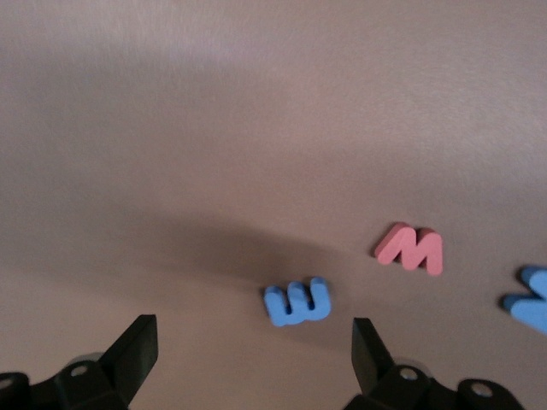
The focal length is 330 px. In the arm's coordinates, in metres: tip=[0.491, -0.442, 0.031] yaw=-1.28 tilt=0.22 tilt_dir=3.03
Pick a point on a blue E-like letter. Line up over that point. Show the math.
Blue E-like letter: pixel (297, 302)
Going straight down, the gripper lands at: (263, 298)
Error right in the picture: about 0.020 m
Error up in the picture: about -0.003 m
Picture right, in the arm's axes = (cos(yaw), sin(yaw)) = (cos(-1.28), sin(-1.28)) = (0.287, -0.958)
Picture up, in the arm's axes = (-sin(yaw), cos(yaw)) = (0.958, 0.287)
Move = error right * picture right + error up * picture up = 0.020 * (0.287, -0.958) + (-0.003) * (0.958, 0.287) = (0.003, -0.020) m
Goal = tip + move = (0.491, -0.442) + (0.003, -0.020) = (0.494, -0.462) m
Length of the move = sqrt(0.003^2 + (-0.020)^2) = 0.02022 m
Already lined up (within 0.02 m)? 0.02022 >= 0.02, so no
